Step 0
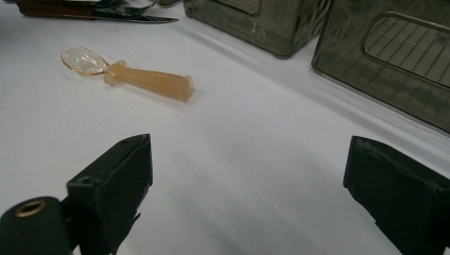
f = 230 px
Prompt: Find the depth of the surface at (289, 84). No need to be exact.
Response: Its depth is about 197 mm.

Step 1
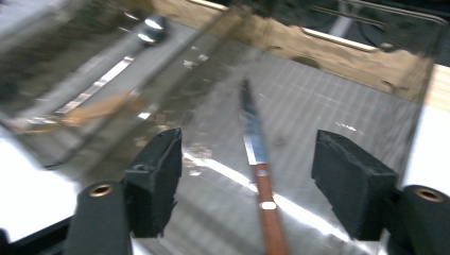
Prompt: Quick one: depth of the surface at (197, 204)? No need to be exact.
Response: That's 195 mm.

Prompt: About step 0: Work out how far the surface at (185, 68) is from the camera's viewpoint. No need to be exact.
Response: Around 216 mm.

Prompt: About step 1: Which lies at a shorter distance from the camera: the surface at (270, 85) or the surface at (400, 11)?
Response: Looks like the surface at (400, 11).

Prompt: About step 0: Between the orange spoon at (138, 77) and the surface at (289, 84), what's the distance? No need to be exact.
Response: approx 128 mm

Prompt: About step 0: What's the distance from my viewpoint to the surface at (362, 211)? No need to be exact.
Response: I'd estimate 127 mm.

